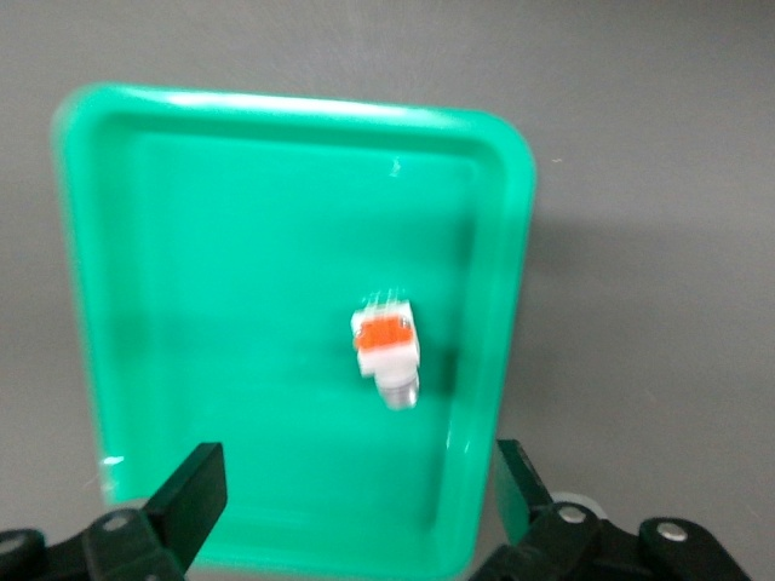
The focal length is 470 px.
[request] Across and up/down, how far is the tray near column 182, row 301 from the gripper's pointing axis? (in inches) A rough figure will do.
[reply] left by 5 in and up by 2 in
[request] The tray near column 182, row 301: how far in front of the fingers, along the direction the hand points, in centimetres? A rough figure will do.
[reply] 16 cm
